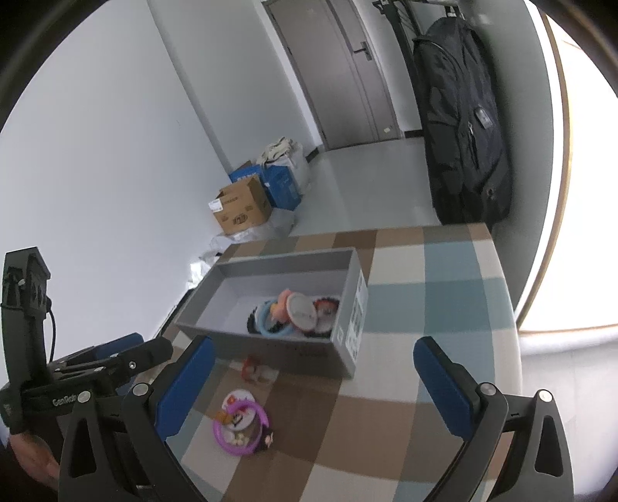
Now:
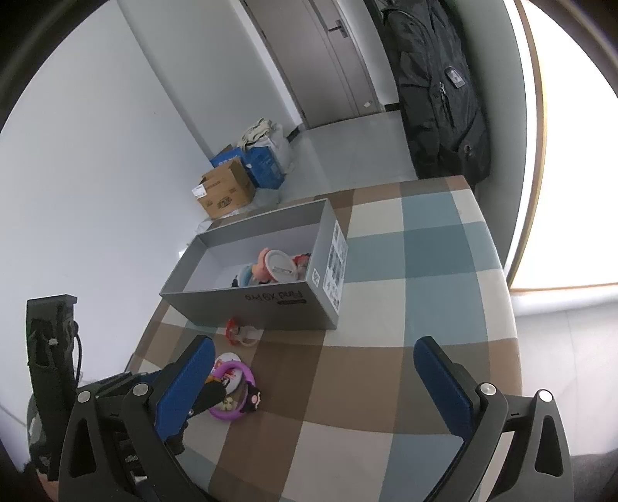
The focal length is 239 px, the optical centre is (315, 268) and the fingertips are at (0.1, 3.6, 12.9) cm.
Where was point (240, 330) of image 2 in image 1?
[256, 369]
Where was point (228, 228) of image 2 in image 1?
[250, 261]
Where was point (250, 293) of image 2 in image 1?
[273, 343]
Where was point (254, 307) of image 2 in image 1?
[274, 353]
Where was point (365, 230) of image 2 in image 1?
[387, 278]
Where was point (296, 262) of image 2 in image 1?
[316, 307]
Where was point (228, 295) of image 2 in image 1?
[250, 340]
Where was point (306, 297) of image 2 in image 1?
[329, 352]
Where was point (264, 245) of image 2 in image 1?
[286, 285]
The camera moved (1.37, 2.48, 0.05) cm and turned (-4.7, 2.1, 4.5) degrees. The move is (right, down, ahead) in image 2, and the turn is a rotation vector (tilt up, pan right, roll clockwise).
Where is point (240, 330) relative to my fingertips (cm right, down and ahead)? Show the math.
In image 1: (256, 369)
Lens distortion: too large to triangulate
Estimated depth ~ 22.5 cm
Right of the camera ~ -7.5 cm
Down from the camera ~ 6.2 cm
From the fingertips = (right, down, depth) - fingertips = (-7.5, 6.2, 22.5) - (0.1, 3.6, 12.9) = (-7.6, 2.6, 9.6) cm
Between the fingers? no
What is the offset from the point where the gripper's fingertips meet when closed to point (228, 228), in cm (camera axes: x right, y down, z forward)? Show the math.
In image 1: (250, 261)
Lens distortion: too large to triangulate
Estimated depth ~ 25.7 cm
Right of the camera ~ -9.9 cm
Down from the camera ~ -4.7 cm
From the fingertips = (right, down, depth) - fingertips = (-9.9, -4.7, 25.7) - (0.1, 3.6, 12.9) = (-10.0, -8.3, 12.8) cm
Between the fingers? no
